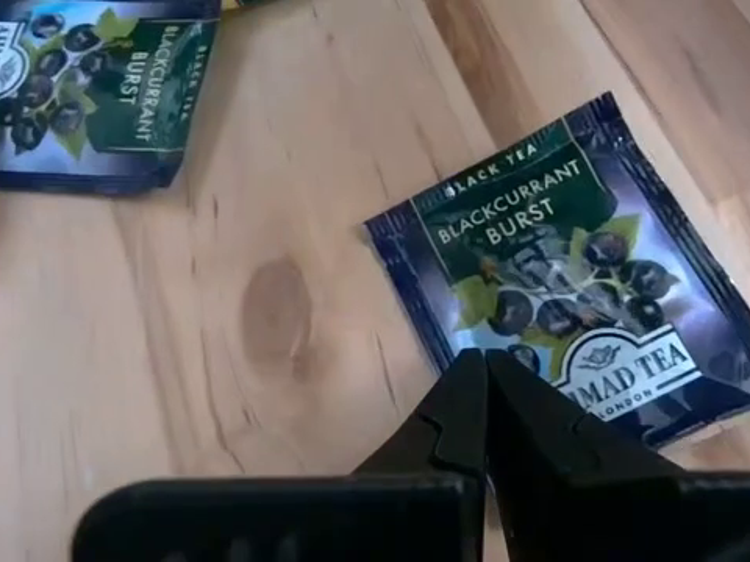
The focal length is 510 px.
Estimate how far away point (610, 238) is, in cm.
11.7
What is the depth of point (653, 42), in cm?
14.6
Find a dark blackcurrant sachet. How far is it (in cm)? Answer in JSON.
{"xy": [552, 266], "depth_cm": 11.5}
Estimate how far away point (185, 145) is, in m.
0.129
